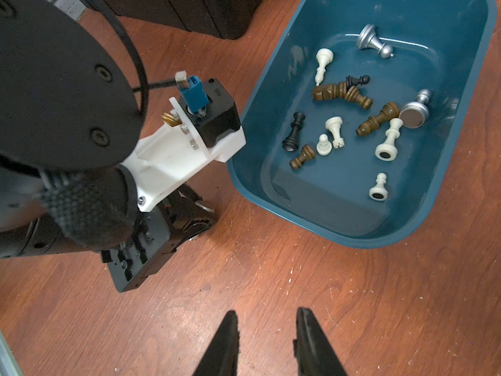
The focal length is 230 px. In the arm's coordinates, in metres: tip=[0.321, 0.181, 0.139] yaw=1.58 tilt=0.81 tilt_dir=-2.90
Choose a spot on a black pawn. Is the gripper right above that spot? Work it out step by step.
Black pawn: pixel (289, 145)
Where the gripper would land: (305, 298)
Gap right in the picture ≈ -0.012 m
Gap up in the picture ≈ 0.143 m
Picture right, in the arm's axes = (cos(yaw), sin(yaw)) = (cos(1.58), sin(1.58)) = (-0.009, 1.000)
Picture up, in the arm's axes = (-sin(yaw), cos(yaw)) = (-1.000, -0.009)
Move = gap right · picture right + gap up · picture up = -0.012 · (-0.009, 1.000) + 0.143 · (-1.000, -0.009) = (-0.143, -0.013) m
New position = tip + move = (0.321, 0.181) + (-0.143, -0.013) = (0.178, 0.168) m
Distance to move = √((-0.143)² + (-0.013)²) = 0.144 m
Lined up (within 0.02 m)? 0.144 ≥ 0.02, so no
